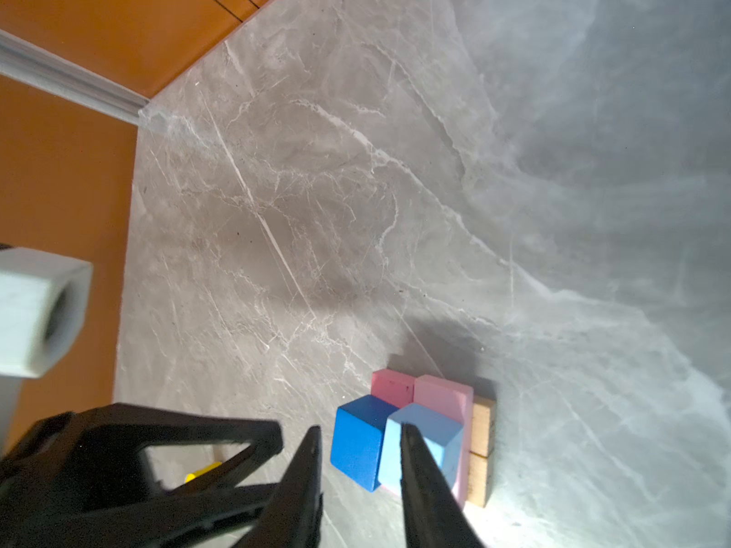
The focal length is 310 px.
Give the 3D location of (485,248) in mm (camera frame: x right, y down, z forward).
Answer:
(73, -15, 187)

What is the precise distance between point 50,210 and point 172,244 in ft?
0.845

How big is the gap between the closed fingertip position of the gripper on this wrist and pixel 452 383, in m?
0.094

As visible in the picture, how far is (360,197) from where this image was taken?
9.70 inches

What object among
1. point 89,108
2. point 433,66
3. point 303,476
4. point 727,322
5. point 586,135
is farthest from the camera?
point 89,108

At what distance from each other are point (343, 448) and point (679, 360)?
0.526 feet

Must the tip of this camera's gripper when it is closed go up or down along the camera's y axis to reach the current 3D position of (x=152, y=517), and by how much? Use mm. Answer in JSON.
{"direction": "down", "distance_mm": 24}

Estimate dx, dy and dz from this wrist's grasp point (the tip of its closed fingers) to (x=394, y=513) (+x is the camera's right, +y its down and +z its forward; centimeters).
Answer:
(2.2, 10.4, 11.6)

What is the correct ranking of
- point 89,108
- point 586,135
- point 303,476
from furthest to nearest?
point 89,108 > point 586,135 > point 303,476

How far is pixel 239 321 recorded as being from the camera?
1.094ft

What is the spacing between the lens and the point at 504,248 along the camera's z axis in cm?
18.1

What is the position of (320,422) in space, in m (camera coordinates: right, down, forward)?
(-0.037, 0.114, 0.256)

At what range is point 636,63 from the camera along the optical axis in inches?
5.91

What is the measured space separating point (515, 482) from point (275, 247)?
0.836 feet

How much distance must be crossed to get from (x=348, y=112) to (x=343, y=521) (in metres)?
0.305

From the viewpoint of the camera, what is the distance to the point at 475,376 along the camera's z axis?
0.610ft

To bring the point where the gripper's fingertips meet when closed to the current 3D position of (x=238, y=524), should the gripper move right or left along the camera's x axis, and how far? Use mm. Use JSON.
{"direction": "left", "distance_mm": 43}

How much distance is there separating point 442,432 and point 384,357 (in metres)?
0.081

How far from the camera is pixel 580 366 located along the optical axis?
15.7 cm

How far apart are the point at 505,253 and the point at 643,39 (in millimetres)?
115

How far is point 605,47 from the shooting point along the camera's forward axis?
15.8 cm

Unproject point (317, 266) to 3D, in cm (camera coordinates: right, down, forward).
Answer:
(-4.2, -0.7, 26.9)

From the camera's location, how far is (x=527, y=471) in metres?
0.168

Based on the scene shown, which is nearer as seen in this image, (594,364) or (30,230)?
(594,364)

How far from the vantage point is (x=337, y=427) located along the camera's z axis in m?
0.169

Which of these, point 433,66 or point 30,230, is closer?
point 433,66
